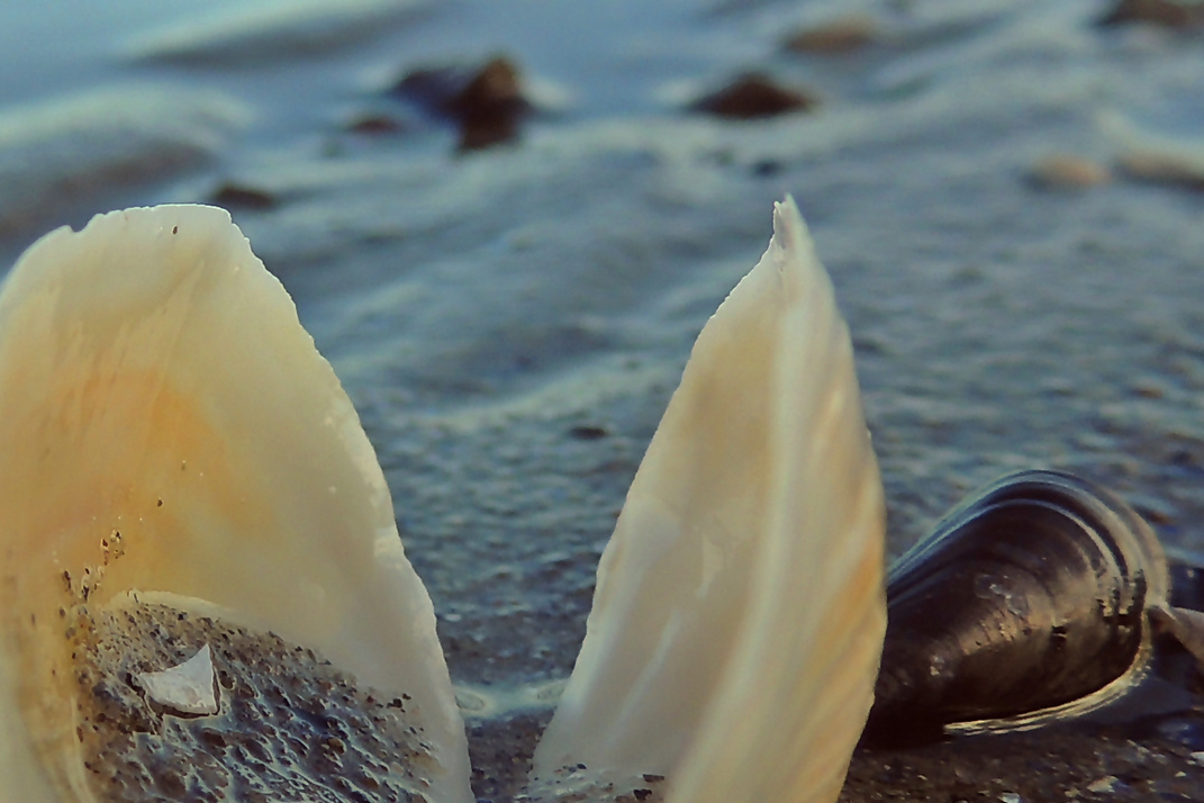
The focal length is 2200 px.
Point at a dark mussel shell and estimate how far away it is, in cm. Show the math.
Location: (1019, 611)
Endpoints: (866, 731), (1144, 523)
Size in pixels = sqrt((1144 - 866)^2 + (731 - 523)^2) = 347 px
Actual size: about 2.2 cm
Distance = focal length * actual size / size in pixels = 2200 * 2.2 / 347 = 13.9 cm
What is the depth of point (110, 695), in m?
0.115
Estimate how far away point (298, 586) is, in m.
0.129
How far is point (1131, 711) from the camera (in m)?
0.138
